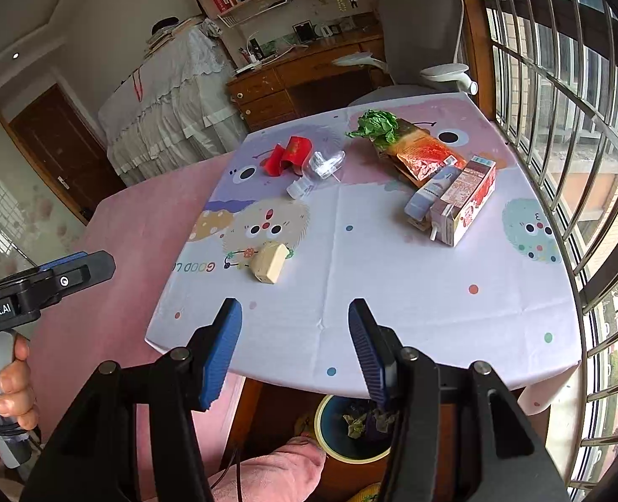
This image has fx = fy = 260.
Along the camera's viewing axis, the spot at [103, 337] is 676mm out.
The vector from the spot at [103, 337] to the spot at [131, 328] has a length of 198mm.
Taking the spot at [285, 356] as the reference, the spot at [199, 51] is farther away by 920mm.
